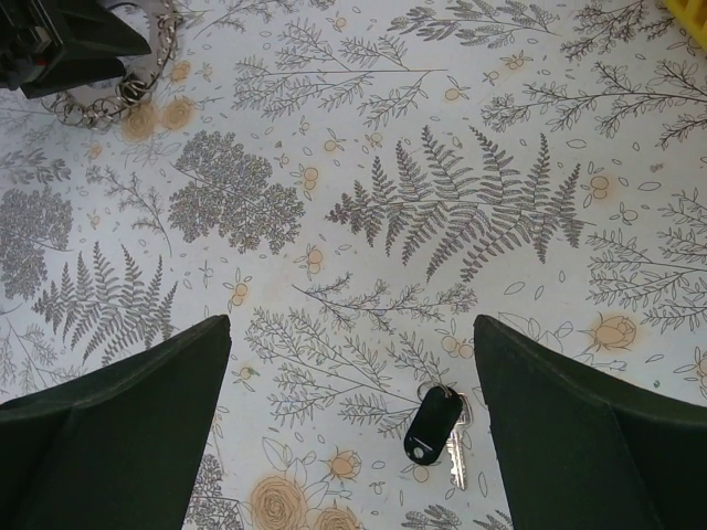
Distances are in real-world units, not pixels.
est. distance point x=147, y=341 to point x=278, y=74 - 23 cm.
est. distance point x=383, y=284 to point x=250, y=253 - 10 cm.
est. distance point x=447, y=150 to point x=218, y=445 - 25 cm.
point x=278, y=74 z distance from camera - 33 cm.
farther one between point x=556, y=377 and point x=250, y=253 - Point x=250, y=253.
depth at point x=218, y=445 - 30 cm.
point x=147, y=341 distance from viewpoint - 33 cm.
